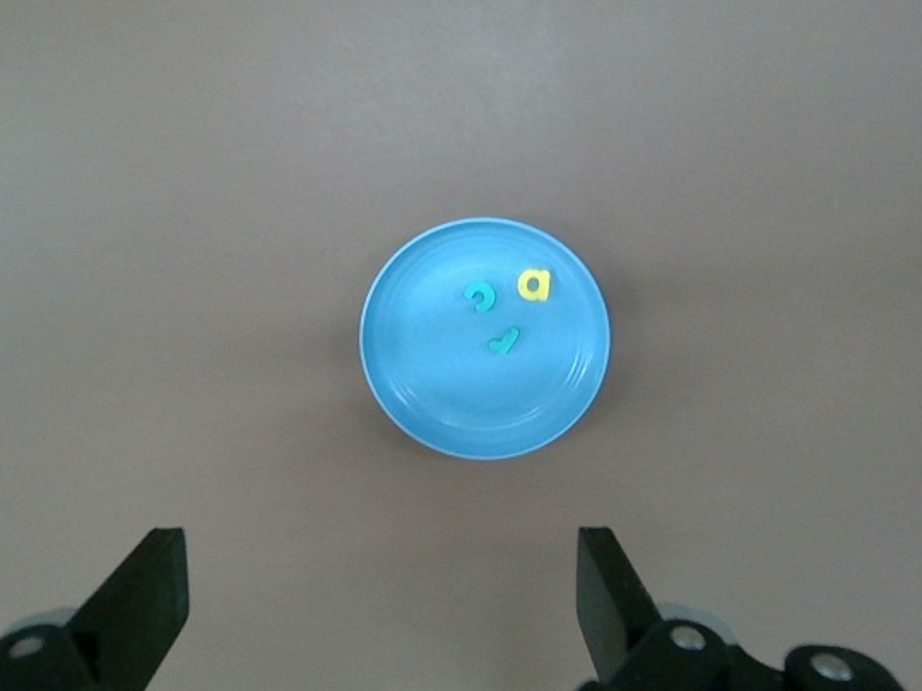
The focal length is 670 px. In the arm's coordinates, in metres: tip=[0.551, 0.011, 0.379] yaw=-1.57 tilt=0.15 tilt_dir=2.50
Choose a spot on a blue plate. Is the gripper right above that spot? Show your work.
Blue plate: at (483, 322)
Going straight down, the gripper lands at: (455, 271)
Error right in the image ~ 0.023 m
Error up in the image ~ -0.042 m
Image right, in the arm's axes = (cos(yaw), sin(yaw)) = (cos(-1.57), sin(-1.57)) = (0.001, -1.000)
Image up, in the arm's axes = (-sin(yaw), cos(yaw)) = (1.000, 0.001)
Move = error right * image right + error up * image up = 0.023 * (0.001, -1.000) + (-0.042) * (1.000, 0.001) = (-0.042, -0.023) m
Target = tip + move = (0.551, 0.011) + (-0.042, -0.023) = (0.509, -0.012) m
Length of the move = sqrt((-0.042)**2 + (-0.023)**2) = 0.048 m
Lined up (within 0.02 m)? 0.048 >= 0.02, so no
